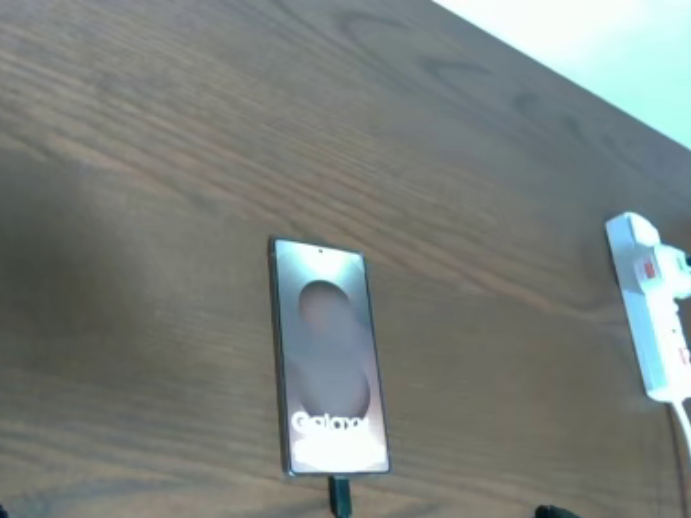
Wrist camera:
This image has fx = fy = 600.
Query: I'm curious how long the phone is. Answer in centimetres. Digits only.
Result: 15.9
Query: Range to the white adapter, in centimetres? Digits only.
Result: 58.6
